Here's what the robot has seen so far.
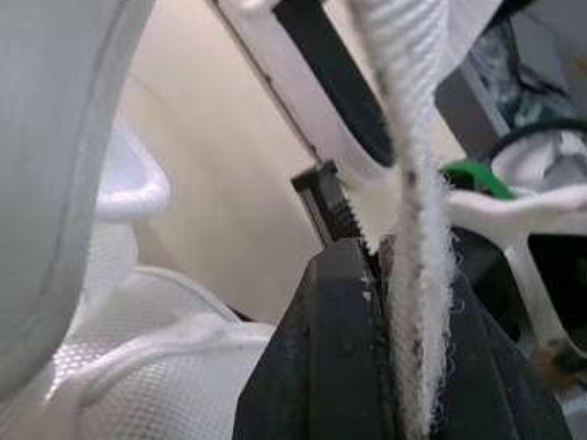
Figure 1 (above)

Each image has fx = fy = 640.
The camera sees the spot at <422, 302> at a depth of 7 cm.
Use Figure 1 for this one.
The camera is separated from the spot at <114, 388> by 10 cm.
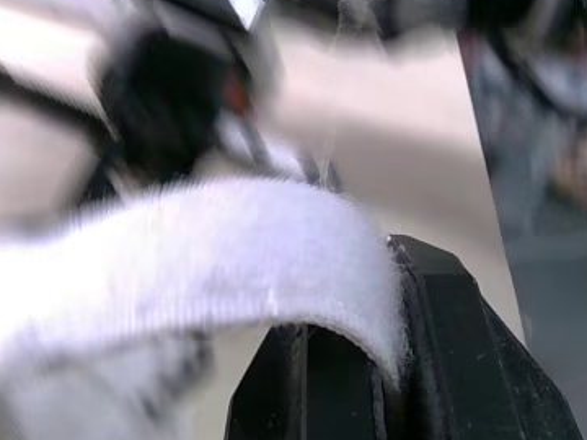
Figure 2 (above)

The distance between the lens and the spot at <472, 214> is 33 cm.
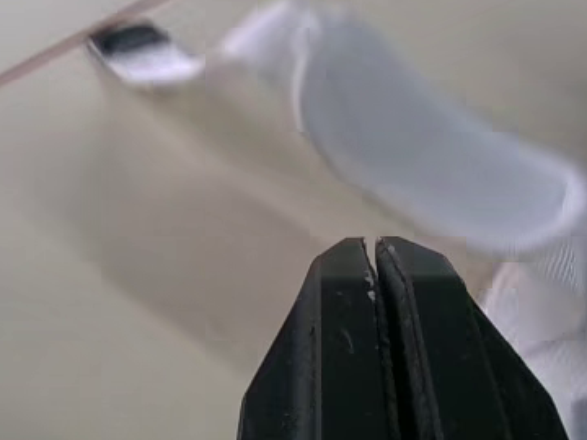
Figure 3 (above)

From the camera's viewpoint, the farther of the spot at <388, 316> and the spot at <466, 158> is the spot at <466, 158>.
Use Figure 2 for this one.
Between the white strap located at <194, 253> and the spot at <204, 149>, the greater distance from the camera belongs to the spot at <204, 149>.
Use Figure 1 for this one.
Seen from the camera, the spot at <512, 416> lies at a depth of 6 cm.
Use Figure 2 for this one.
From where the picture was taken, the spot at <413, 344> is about 7 cm away.
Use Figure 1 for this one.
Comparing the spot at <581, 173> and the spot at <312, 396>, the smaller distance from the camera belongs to the spot at <312, 396>.
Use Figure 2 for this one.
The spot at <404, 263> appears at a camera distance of 8 cm.
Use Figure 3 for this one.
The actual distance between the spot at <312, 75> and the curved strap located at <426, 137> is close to 3 cm.
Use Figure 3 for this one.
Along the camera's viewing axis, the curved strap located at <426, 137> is 15 cm out.
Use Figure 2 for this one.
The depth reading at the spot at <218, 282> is 6 cm.
